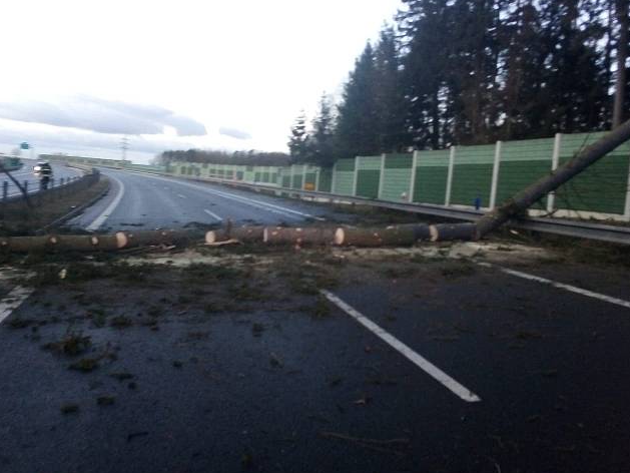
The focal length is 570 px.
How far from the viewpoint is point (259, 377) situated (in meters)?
4.82

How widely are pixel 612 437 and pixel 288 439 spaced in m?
2.10

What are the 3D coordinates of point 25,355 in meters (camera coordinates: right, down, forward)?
(-2.63, 1.08, 5.40)

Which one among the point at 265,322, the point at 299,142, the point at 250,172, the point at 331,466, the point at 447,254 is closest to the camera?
the point at 331,466

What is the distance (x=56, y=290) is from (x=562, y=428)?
704 centimetres

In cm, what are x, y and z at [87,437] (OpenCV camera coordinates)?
(-145, 129, 376)

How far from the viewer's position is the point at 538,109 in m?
27.1

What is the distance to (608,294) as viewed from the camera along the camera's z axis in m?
7.84

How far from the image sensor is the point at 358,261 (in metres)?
11.0

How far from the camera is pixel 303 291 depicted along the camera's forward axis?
8.29m

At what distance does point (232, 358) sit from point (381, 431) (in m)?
1.95

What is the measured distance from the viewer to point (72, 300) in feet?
25.3

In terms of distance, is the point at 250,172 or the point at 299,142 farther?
the point at 250,172

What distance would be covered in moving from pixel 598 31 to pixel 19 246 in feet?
72.5

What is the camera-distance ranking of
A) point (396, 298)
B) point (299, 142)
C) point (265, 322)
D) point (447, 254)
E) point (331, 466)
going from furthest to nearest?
point (299, 142) → point (447, 254) → point (396, 298) → point (265, 322) → point (331, 466)

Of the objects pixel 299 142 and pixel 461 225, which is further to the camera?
pixel 299 142

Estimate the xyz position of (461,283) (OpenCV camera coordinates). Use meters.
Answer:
(2.29, 0.73, 8.87)

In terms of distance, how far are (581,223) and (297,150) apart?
38.7 meters

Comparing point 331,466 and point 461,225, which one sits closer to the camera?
point 331,466

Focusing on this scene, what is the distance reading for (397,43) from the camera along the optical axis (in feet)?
144

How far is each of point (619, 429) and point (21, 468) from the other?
371cm

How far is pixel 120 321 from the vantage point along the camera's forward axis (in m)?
6.50

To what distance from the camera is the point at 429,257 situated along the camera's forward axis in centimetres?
1144
